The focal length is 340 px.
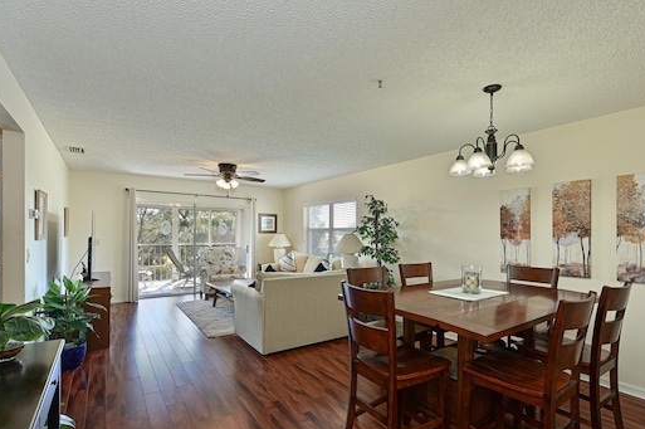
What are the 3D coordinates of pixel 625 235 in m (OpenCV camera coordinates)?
(2.56, 0.18, 2.73)

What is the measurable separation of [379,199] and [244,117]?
2806 mm

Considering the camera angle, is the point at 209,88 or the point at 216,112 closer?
the point at 209,88

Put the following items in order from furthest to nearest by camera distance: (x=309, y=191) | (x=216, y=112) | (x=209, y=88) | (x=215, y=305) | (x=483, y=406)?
1. (x=309, y=191)
2. (x=215, y=305)
3. (x=216, y=112)
4. (x=209, y=88)
5. (x=483, y=406)

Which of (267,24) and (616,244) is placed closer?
(267,24)

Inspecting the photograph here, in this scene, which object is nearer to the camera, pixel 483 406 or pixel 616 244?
pixel 483 406

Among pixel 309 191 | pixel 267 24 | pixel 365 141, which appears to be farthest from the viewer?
pixel 309 191

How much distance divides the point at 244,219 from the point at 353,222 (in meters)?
2.88

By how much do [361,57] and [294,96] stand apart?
0.75m

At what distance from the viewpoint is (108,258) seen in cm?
626

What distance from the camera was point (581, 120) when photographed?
305 cm

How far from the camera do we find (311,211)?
722 centimetres

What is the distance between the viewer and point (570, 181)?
123 inches

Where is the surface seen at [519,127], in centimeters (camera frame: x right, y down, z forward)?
(195, -85, 328)

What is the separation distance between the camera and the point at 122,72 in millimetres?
2305

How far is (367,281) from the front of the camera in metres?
2.59

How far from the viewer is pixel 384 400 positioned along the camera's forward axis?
2.11 m

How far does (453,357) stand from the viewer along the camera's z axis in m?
2.25

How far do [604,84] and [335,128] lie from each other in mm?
2154

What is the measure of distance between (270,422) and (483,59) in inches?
107

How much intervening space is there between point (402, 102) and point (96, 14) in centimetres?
200

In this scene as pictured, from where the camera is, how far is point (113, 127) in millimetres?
3505

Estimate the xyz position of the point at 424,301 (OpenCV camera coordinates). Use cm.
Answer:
(65, 56, 211)
